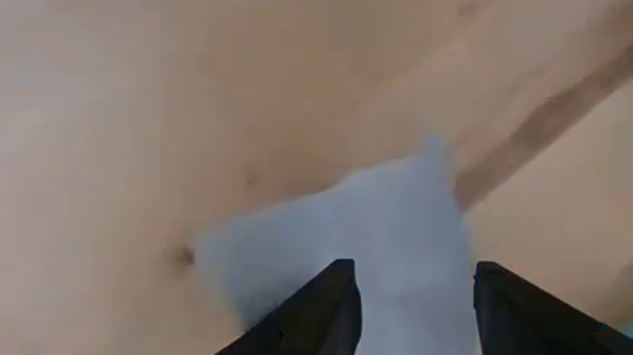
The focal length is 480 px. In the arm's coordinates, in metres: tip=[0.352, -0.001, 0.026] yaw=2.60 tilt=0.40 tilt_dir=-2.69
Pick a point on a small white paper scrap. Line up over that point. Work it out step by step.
Small white paper scrap: pixel (388, 243)
Going straight down, the gripper lands at: (392, 272)
Error right in the image ≈ -0.002 m
Error up in the image ≈ 0.008 m
Image right, in the arm's axes = (cos(yaw), sin(yaw)) = (cos(2.60), sin(2.60)) = (-0.857, 0.516)
Image up, in the arm's axes = (-sin(yaw), cos(yaw)) = (-0.516, -0.857)
Move = error right × image right + error up × image up = -0.002 × (-0.857, 0.516) + 0.008 × (-0.516, -0.857) = (-0.002, -0.008) m
New position = tip + move = (0.352, -0.001) + (-0.002, -0.008) = (0.350, -0.009) m
Distance to move = √((-0.002)² + (-0.008)²) = 0.008 m
Lined up before moving (within 0.02 m)? 0.008 < 0.02, so yes
